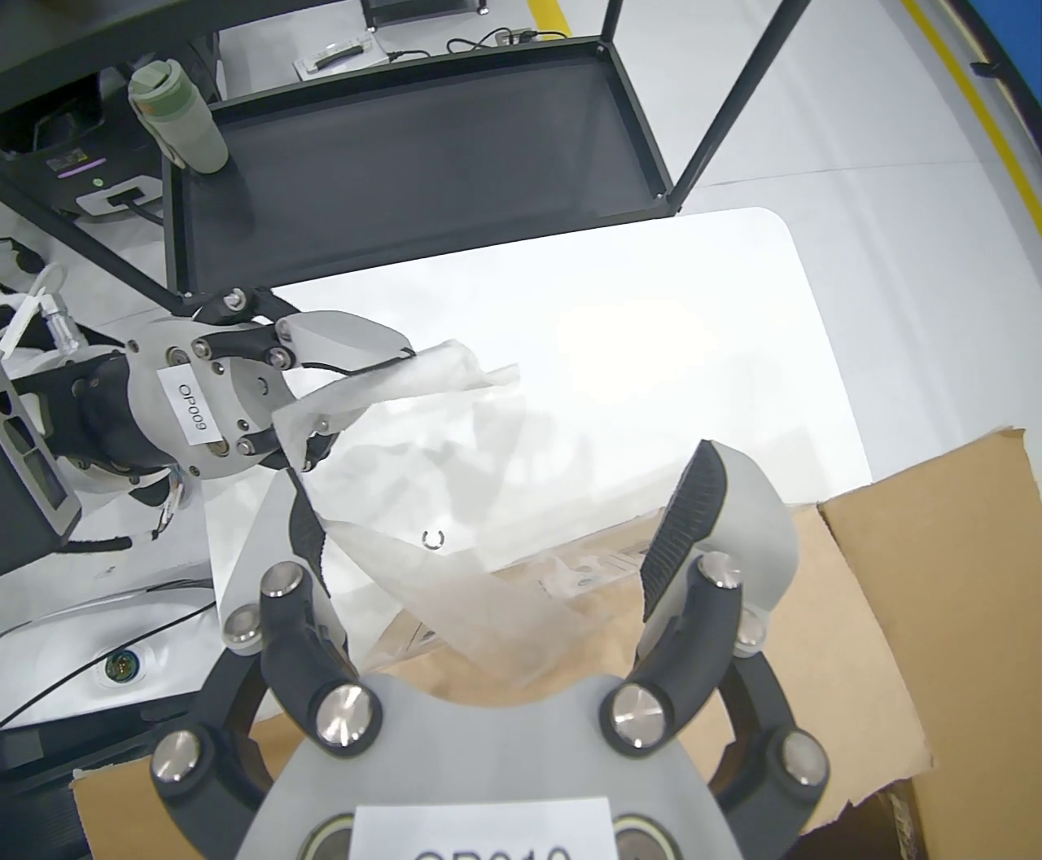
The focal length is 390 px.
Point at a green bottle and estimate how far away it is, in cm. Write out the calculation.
Pixel: (174, 122)
Edges: (146, 65), (208, 173)
Span in pixels = √((208 − 146)² + (173 − 65)²) = 125 px
Real span ≈ 15.4 cm
Depth = focal length × real span ÷ span in pixels = 390 × 15.4 ÷ 125 = 48.0 cm
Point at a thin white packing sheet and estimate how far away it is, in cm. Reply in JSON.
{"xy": [423, 458], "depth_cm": 34.2}
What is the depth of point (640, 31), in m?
1.097
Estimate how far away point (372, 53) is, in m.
1.017
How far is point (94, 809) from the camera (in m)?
0.142
